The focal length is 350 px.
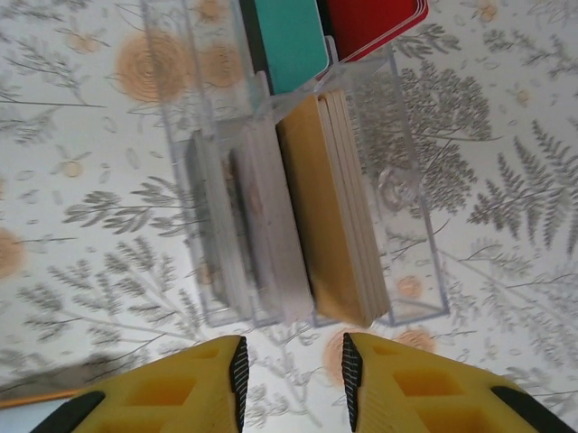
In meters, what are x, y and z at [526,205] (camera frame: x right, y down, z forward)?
(0.165, -0.008, 0.246)

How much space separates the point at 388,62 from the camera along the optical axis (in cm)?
23.6

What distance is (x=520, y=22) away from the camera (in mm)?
252

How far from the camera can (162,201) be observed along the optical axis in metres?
0.212

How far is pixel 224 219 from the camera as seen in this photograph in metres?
0.160

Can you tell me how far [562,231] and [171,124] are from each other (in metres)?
0.277

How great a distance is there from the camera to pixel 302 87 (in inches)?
5.74

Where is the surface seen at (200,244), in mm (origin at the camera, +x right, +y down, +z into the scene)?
(-55, 17, 214)

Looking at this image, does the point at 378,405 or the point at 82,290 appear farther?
the point at 82,290

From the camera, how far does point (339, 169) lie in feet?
0.425

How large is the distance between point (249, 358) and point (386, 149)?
0.524 ft

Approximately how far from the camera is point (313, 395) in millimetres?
219

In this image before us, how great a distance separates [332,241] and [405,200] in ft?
0.378

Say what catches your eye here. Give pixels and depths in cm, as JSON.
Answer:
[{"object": "credit cards", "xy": [339, 216], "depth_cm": 13.0}]

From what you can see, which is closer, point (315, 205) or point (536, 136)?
point (315, 205)

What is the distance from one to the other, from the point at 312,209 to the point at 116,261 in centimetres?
13.1

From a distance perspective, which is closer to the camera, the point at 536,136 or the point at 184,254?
the point at 184,254

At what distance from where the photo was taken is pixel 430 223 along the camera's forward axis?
0.235 metres
